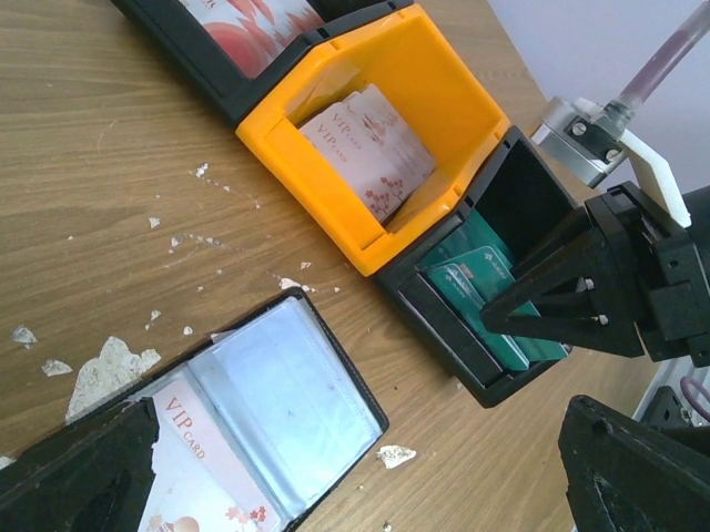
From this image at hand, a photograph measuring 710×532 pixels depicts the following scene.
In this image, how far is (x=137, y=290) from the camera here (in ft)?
0.720

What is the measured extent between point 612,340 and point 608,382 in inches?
10.43

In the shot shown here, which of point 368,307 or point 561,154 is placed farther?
point 368,307

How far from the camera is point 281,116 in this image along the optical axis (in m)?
0.251

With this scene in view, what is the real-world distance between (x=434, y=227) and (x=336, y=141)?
0.104 m

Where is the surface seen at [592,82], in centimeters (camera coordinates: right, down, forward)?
(34.0, -26.8, 61.2)

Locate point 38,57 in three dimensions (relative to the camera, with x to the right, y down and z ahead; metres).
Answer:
(-0.171, -0.116, 0.234)

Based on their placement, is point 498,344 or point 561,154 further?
point 498,344

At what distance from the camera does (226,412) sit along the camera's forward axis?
214 millimetres

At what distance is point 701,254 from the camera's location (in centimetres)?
19.0

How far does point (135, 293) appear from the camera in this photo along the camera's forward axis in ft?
0.717

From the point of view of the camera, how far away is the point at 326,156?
11.99 inches

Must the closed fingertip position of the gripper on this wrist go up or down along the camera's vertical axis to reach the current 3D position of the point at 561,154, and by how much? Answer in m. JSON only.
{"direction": "up", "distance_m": 0.088}

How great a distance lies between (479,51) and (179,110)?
16.78 inches

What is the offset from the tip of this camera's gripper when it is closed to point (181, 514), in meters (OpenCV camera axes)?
(-0.076, 0.072, 0.092)

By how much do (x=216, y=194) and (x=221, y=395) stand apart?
121 millimetres

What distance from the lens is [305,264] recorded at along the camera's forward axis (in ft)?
0.927

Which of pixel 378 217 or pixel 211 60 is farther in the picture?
pixel 378 217

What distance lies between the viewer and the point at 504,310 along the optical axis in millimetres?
242

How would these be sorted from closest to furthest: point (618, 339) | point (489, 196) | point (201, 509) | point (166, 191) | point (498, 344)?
1. point (201, 509)
2. point (618, 339)
3. point (166, 191)
4. point (498, 344)
5. point (489, 196)

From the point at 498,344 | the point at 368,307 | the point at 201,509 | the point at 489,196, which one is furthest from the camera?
the point at 489,196

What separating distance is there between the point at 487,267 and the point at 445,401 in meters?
0.106

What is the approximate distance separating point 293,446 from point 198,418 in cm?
5.1

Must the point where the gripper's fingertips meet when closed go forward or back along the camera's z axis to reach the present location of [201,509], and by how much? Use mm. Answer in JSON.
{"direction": "forward", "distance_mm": 97}

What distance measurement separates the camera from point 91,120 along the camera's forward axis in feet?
0.780

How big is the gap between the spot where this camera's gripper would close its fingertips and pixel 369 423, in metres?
0.167

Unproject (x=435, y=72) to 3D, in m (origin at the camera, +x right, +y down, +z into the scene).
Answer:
(0.064, -0.156, 0.340)
